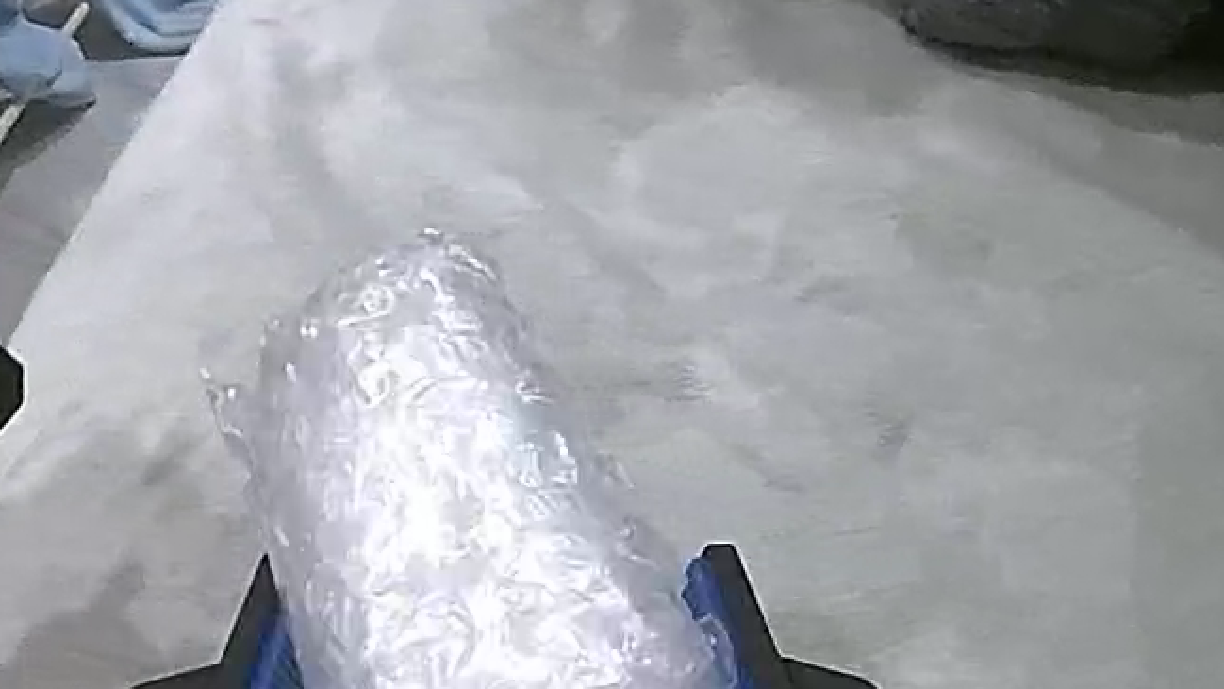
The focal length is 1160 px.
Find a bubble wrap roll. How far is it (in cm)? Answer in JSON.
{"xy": [474, 572], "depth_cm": 9.7}
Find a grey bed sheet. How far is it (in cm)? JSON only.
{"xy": [974, 327], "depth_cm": 25.3}
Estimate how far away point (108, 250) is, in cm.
34.8
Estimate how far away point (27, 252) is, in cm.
108.0
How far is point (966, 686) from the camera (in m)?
0.19
